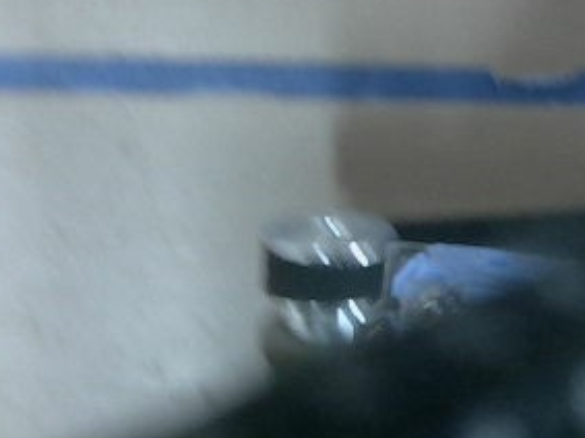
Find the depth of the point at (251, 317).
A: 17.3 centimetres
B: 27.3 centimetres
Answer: B
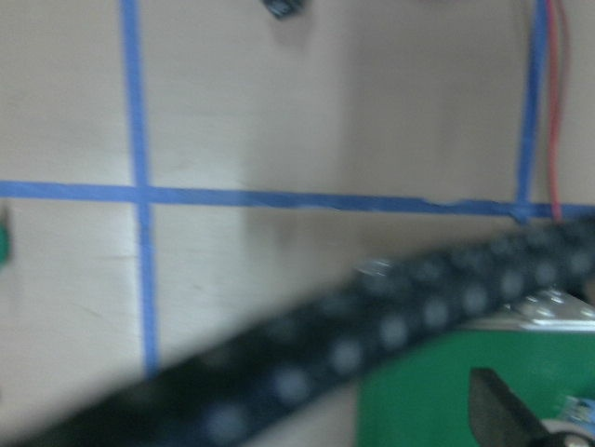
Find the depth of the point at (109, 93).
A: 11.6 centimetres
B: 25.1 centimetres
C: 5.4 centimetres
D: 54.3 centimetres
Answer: B
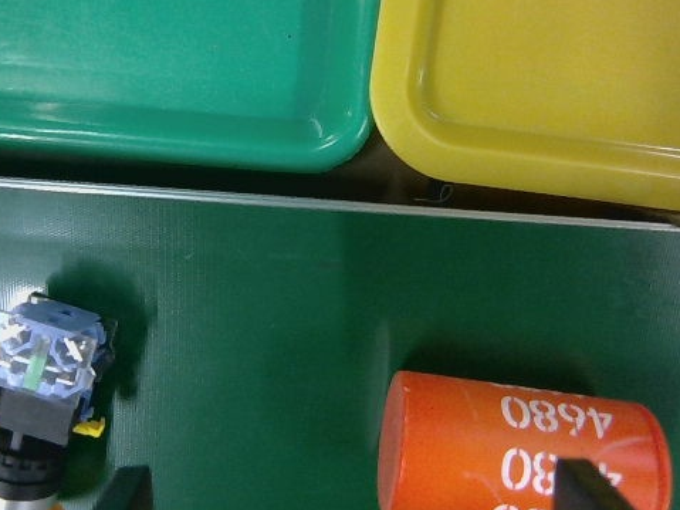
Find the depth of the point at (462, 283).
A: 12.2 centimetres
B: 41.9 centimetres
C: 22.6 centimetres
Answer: C
